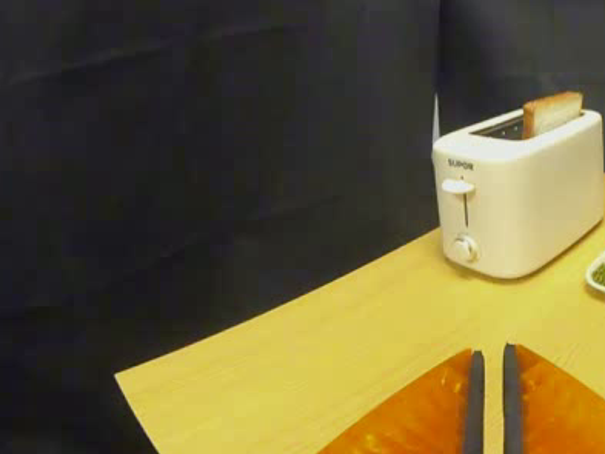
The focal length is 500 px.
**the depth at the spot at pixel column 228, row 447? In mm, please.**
364

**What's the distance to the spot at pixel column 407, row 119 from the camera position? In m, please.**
0.909

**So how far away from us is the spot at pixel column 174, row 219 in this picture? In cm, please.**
76.5

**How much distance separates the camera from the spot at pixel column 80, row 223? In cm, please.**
70.0

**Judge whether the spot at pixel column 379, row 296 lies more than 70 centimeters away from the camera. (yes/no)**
no

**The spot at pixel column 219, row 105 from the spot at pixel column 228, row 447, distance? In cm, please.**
55.3

